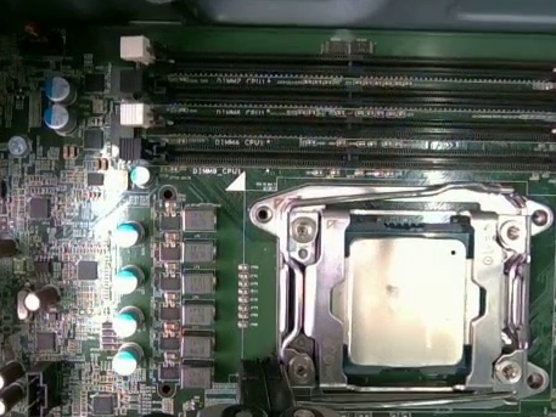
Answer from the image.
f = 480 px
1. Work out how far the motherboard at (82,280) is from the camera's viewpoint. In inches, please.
6.2 inches
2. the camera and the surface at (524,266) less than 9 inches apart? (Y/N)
Y
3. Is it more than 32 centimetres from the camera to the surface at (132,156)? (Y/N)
N
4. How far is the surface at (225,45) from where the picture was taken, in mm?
161 millimetres
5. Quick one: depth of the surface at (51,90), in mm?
147 millimetres
